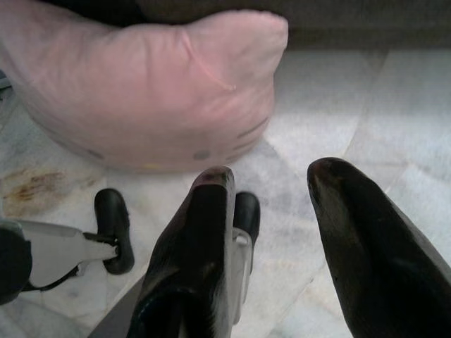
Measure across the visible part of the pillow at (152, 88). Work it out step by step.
Real size ≈ 38.1 cm
Edges: (9, 79), (273, 96)
Size in the image = √((273 - 9)² + (96 - 79)²) = 265 px
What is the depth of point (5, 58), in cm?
35.2
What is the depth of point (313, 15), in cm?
34.7
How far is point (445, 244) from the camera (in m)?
0.616
